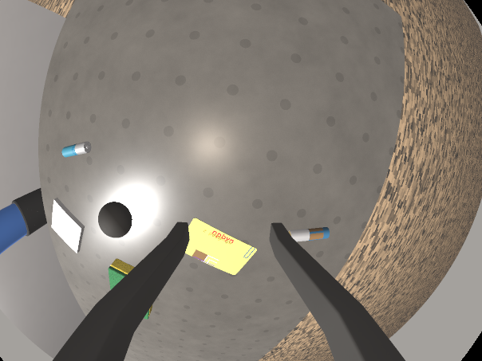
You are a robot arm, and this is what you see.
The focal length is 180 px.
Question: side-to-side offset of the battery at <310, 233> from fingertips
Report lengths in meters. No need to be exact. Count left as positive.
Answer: -0.09

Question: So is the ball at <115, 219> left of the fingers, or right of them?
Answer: left

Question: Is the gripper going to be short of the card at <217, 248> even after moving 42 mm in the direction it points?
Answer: yes

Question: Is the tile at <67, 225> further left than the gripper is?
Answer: yes

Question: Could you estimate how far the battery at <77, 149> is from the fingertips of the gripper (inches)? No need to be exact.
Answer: 8

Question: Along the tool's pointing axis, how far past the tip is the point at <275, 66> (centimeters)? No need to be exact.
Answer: 6

